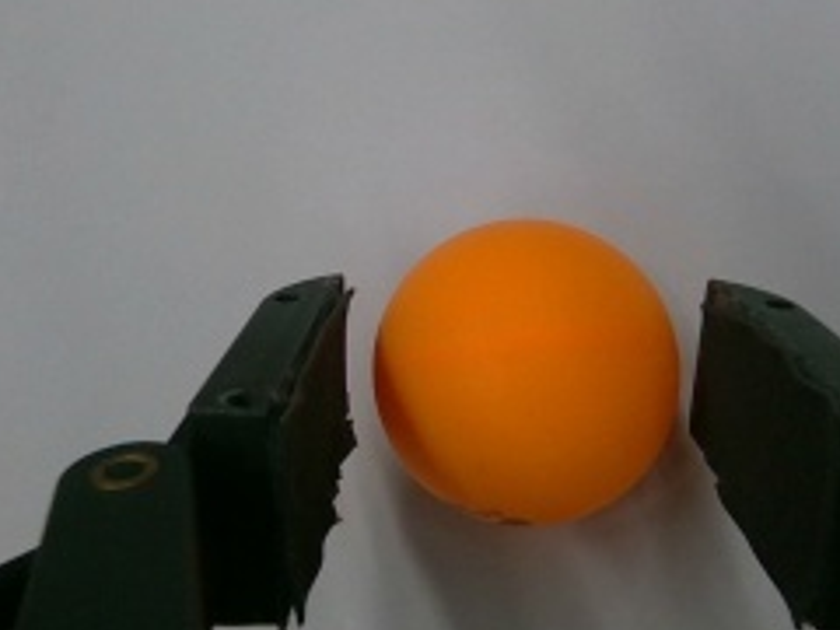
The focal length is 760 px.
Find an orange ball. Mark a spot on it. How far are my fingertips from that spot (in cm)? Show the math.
Where the fingertips would meet: at (507, 320), depth ≈ 11.2 cm
Orange ball: at (526, 355), depth ≈ 7.9 cm
Ahead = object depth - fingertip depth = 7.9 - 11.2 = -3.3 cm
Right of the fingertips ≈ -0.1 cm
Down from the fingertips ≈ 0.2 cm
Total distance = √(ahead² + right² + down²) = √((-3.3)² + (-0.1)² + 0.2²) = 3.3 cm
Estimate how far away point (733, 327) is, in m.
0.085
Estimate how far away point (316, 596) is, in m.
0.114
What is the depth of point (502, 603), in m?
0.111
